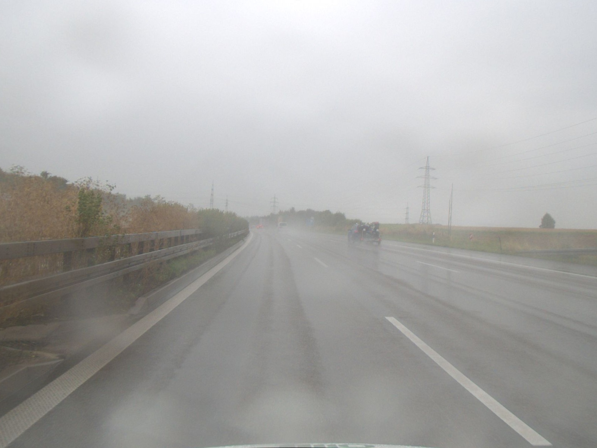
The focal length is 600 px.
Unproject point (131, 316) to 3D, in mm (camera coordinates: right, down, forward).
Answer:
(-2705, 1430, 9759)

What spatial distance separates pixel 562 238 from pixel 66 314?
27180mm

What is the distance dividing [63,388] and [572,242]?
28.7 metres

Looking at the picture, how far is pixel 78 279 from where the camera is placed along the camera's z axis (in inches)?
366

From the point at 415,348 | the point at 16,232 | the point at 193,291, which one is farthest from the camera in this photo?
the point at 193,291

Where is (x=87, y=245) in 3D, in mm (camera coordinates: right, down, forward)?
(-3436, 339, 9796)

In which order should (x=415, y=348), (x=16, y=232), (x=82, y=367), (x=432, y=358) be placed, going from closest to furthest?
(x=82, y=367), (x=432, y=358), (x=415, y=348), (x=16, y=232)

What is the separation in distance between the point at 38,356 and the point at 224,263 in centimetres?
1640

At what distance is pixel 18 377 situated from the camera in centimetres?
536

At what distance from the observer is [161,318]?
31.8ft

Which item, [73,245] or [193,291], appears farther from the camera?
[193,291]

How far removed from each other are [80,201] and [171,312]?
2.35m

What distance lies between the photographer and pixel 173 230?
20.1m

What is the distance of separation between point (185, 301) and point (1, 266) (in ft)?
16.3

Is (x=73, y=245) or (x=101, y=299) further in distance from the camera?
(x=101, y=299)

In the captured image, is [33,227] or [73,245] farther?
[73,245]

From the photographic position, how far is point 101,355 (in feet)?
22.7

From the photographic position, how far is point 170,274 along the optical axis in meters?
15.5

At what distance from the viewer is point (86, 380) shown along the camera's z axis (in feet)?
19.4

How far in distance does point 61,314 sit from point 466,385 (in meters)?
6.29

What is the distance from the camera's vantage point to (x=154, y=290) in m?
12.5

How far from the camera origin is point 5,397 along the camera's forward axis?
506cm

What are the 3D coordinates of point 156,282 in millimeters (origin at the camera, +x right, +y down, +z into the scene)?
(-3264, 1275, 13802)
